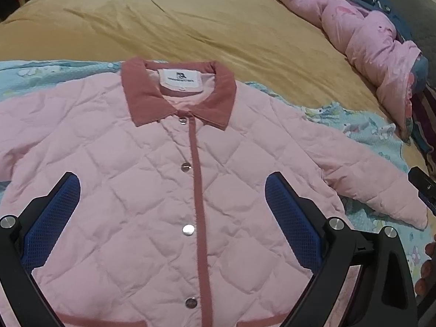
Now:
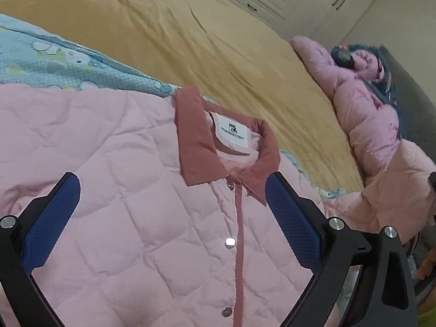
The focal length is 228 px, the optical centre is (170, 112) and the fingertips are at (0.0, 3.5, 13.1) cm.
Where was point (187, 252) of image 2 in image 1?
[142, 177]
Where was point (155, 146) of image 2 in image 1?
[108, 105]
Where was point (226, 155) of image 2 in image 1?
[178, 98]
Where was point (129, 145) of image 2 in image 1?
[87, 110]
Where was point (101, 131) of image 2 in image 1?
[65, 107]
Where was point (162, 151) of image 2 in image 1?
[114, 107]
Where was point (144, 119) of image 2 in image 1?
[96, 90]
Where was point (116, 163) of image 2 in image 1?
[77, 124]
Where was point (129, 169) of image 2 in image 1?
[88, 125]
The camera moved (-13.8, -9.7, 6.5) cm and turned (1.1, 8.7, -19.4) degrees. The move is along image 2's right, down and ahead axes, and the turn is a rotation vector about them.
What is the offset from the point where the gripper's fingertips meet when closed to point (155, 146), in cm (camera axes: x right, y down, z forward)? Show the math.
Same point in image 1: (108, 105)
Lens distortion: small
Corrected for the turn = (108, 105) rotated by (-1.1, -8.7, 19.4) degrees = (75, 82)
Disparity in x = 75 - 155 = -80 px
Pixels from centre = 75 - 170 = -95 px
Depth = (focal length * move right - pixels from centre * move ahead) / disparity = (228 * (-13.8) - (-95) * 6.5) / (-80) = (-3146.4 - (-617.5)) / (-80) = -2528.9 / (-80) = 31.6 cm
Right of the camera = (x - centre x) * depth / focal length = (155 - 170) * 31.6 / 228 = -2.1 cm
Down from the camera = (y - centre y) * depth / focal length = (146 - 112) * 31.6 / 228 = 4.7 cm
From the fingertips = (right, down, depth) - fingertips = (-2.1, 4.7, 31.6) - (0.0, 3.5, 13.1) = (-2.1, 1.2, 18.5) cm
Between the fingers? no
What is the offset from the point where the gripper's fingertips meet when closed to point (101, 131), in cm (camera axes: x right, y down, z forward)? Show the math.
Same point in image 1: (65, 107)
Lens distortion: too large to triangulate
Estimated depth ≈ 27.6 cm
Right of the camera ≈ -8.7 cm
Down from the camera ≈ 2.4 cm
From the fingertips = (right, down, depth) - fingertips = (-8.7, 2.4, 27.6) - (0.0, 3.5, 13.1) = (-8.7, -1.1, 14.5) cm
Between the fingers? no
